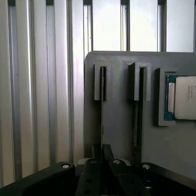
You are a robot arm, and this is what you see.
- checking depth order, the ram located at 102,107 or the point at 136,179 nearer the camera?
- Comparing how far the ram located at 102,107 and the point at 136,179 are from the camera, the nearer is the point at 136,179.
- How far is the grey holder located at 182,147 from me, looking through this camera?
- The depth at the grey holder located at 182,147 is 7.4 inches.
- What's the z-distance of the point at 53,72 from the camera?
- The point at 53,72 appears at a camera distance of 7.1 inches.
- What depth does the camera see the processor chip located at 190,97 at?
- The distance from the camera to the processor chip located at 190,97 is 6.7 inches.
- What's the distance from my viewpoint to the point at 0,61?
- From the lens, the point at 0,61 is about 6.9 inches away.
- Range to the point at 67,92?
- The point at 67,92 has a depth from the camera of 7.1 inches.
